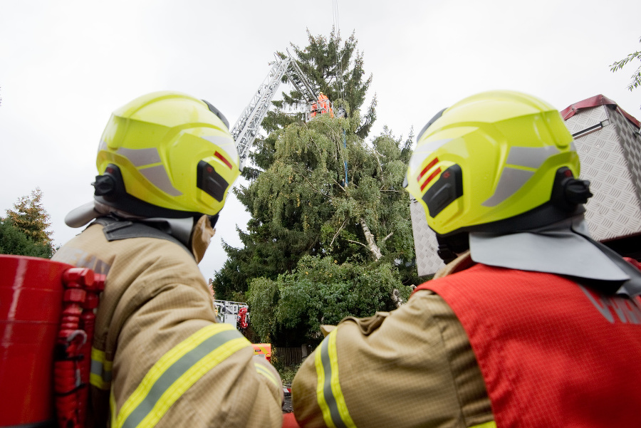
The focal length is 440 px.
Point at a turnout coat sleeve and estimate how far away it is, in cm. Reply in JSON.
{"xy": [394, 372], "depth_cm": 64.9}
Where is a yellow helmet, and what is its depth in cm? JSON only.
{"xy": [496, 166], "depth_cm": 74.3}
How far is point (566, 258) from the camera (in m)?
0.688
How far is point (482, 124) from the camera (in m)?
0.758
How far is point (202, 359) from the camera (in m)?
0.626
